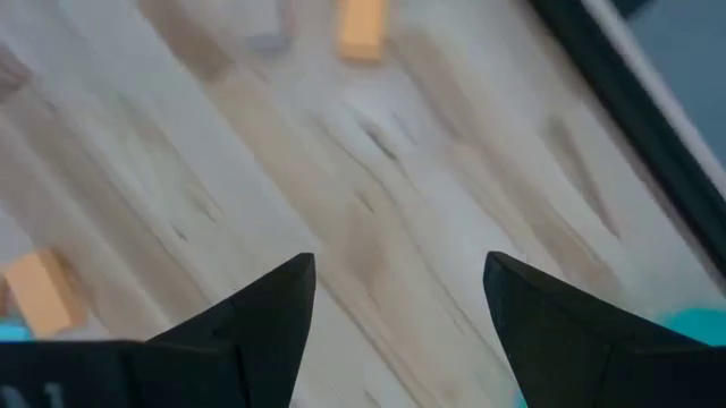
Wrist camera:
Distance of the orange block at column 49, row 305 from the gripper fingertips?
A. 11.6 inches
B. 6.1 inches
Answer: A.
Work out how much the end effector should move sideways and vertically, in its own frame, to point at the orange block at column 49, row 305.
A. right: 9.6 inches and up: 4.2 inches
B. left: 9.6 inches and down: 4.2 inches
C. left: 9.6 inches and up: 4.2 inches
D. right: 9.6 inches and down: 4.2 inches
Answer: B.
